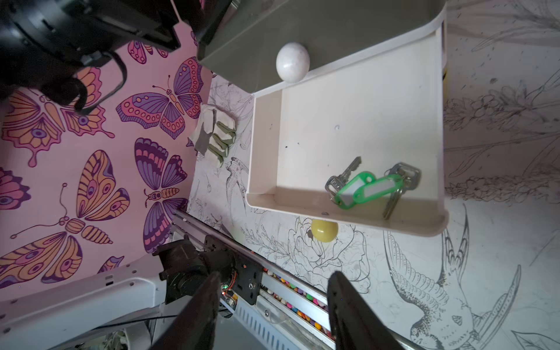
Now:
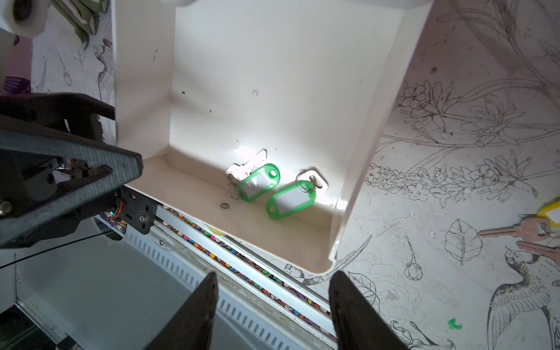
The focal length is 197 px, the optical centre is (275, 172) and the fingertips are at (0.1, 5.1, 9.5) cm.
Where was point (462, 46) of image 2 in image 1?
[511, 55]
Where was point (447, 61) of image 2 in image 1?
[504, 70]
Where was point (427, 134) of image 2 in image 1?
[524, 130]
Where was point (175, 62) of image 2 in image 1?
[281, 129]
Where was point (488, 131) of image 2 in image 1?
out of view
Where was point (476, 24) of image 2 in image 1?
[514, 37]
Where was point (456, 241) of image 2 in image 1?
out of view
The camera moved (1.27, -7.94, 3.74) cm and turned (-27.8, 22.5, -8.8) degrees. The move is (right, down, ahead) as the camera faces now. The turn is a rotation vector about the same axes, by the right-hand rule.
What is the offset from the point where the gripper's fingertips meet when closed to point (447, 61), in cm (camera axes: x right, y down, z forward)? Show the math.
In image 1: (504, 70)
Lens distortion: small
With the camera's turn undone = (504, 70) rotated by (27.8, -22.5, 8.8) degrees = (434, 9)
Shift in y = 9 - 61 = -52 px
Pixels from centre = 9 - 172 = -163 px
Depth = (focal length * move down - pixels from centre * move ahead) / shift = (197 * (-7.94) - (-163) * 3.74) / (-52) = (-1564.18 - (-609.62)) / (-52) = -954.56 / (-52) = 18.4 cm
Right of the camera: about 16.2 cm
Down from the camera: about -9.7 cm
From the fingertips = (right, down, depth) - fingertips = (16.2, -9.7, 18.4) - (0.1, 5.1, 9.5) = (16.1, -14.8, 8.9) cm
Between the fingers? no
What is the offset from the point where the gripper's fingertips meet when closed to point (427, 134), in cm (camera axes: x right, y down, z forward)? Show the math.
In image 1: (524, 130)
Lens distortion: small
With the camera's turn undone = (524, 130) rotated by (27.8, -22.5, 8.8) degrees = (415, 75)
Shift in y = 75 - 134 = -59 px
Pixels from centre = 75 - 172 = -97 px
Depth = (focal length * move down - pixels from centre * move ahead) / shift = (197 * (-7.94) - (-97) * 3.74) / (-59) = (-1564.18 - (-362.78)) / (-59) = -1201.4 / (-59) = 20.4 cm
Right of the camera: about 15.8 cm
Down from the camera: about -3.6 cm
From the fingertips = (right, down, depth) - fingertips = (15.8, -3.6, 20.4) - (0.1, 5.1, 9.5) = (15.7, -8.7, 10.9) cm
Between the fingers? no
